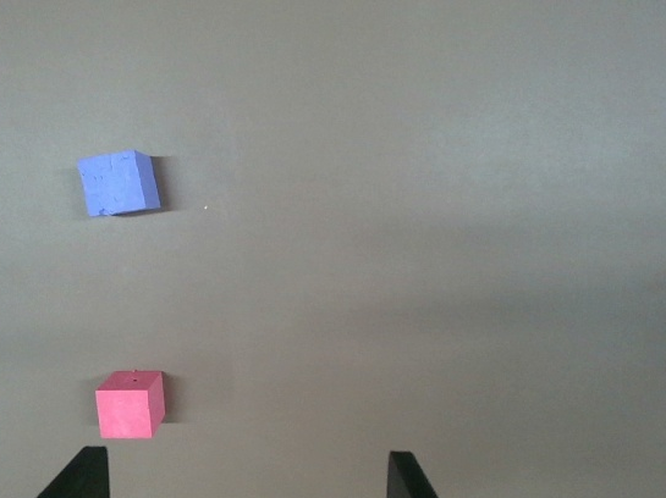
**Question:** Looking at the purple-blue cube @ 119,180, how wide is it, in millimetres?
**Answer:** approximately 73 mm

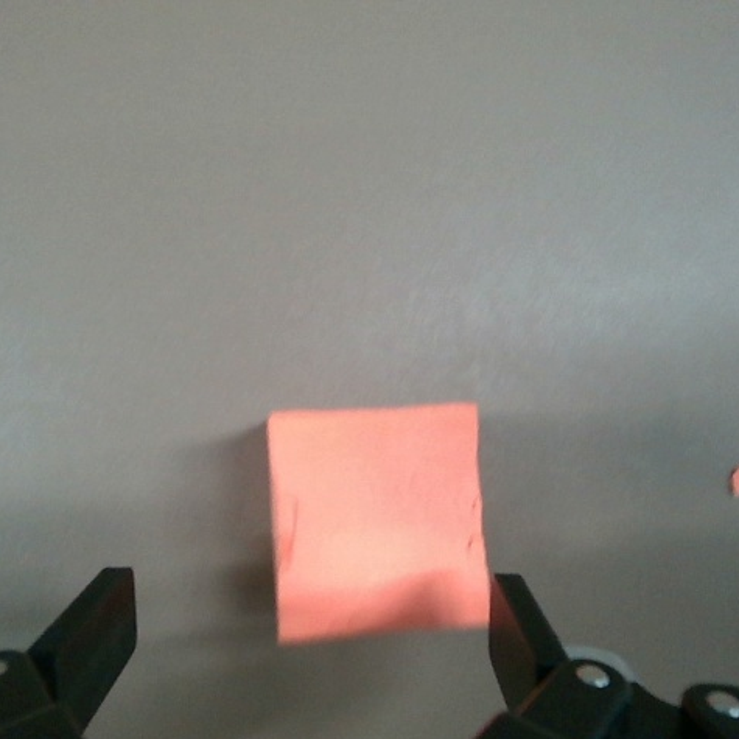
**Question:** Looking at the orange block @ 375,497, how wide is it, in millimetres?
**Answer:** approximately 58 mm

